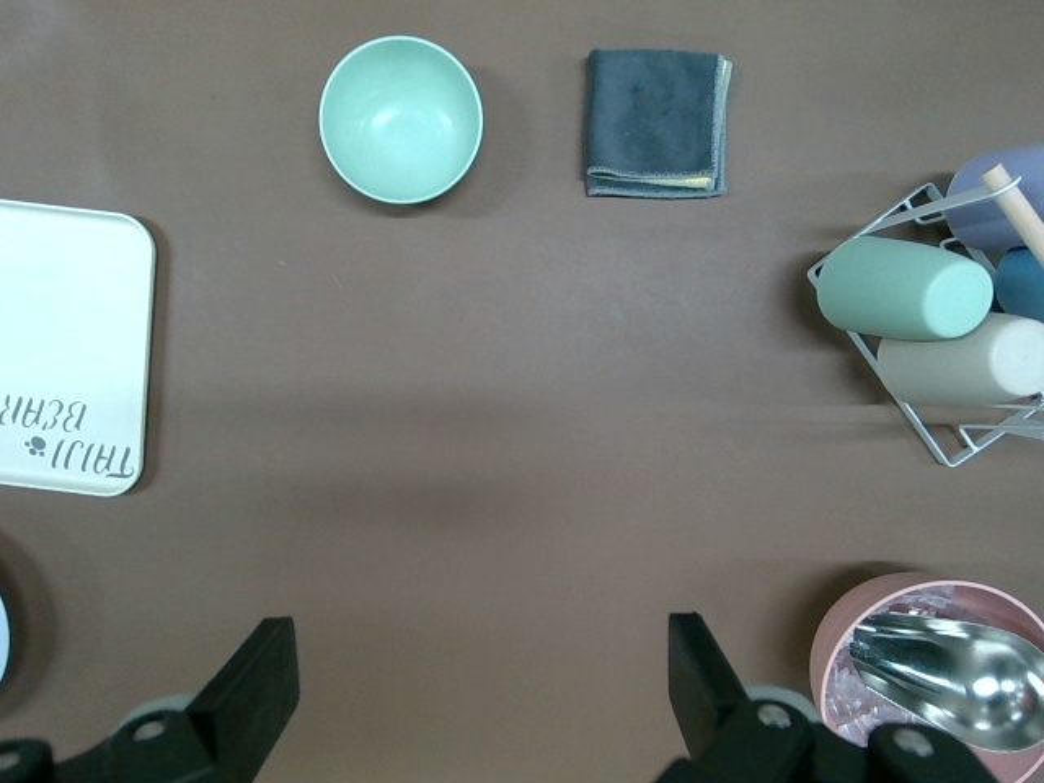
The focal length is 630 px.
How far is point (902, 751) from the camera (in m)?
0.093
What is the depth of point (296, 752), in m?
0.628
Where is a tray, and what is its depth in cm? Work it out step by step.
Position in the image: (77, 268)
Endpoints: (77, 209), (77, 491)
Span in the image = 491 − 209 = 282 px
Physical span ≈ 26.7 cm
Depth = focal length × physical span / span in the image = 630 × 26.7 / 282 = 59.6 cm
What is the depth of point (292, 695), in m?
0.145
